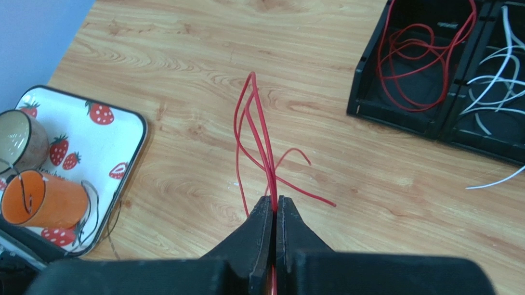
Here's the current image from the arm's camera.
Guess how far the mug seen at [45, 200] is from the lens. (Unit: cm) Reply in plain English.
The mug seen at [45, 200] is at a depth of 46cm.
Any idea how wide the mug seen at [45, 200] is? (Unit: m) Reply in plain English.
The real-world width of the mug seen at [45, 200] is close to 0.08m.
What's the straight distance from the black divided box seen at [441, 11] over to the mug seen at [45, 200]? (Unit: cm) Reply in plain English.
The black divided box seen at [441, 11] and the mug seen at [45, 200] sit about 63cm from each other.
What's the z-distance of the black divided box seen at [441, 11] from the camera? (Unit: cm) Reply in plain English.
The distance between the lens and the black divided box seen at [441, 11] is 41cm.
